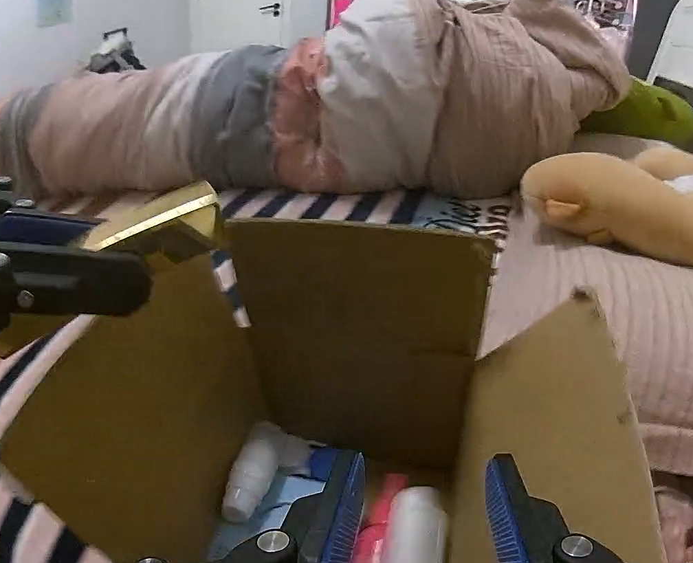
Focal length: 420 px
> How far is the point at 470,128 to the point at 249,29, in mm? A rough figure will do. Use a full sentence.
The actual distance between the point at 470,128 and the point at 249,29 is close to 3054 mm.
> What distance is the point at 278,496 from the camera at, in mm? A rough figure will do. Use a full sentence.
The camera is separated from the point at 278,496 by 228 mm.
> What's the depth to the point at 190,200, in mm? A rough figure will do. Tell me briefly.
The depth of the point at 190,200 is 122 mm.
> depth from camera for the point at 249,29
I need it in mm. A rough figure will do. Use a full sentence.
The distance between the lens and the point at 249,29 is 2831 mm.
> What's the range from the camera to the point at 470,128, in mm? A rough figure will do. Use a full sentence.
The photo places the point at 470,128 at a depth of 542 mm.
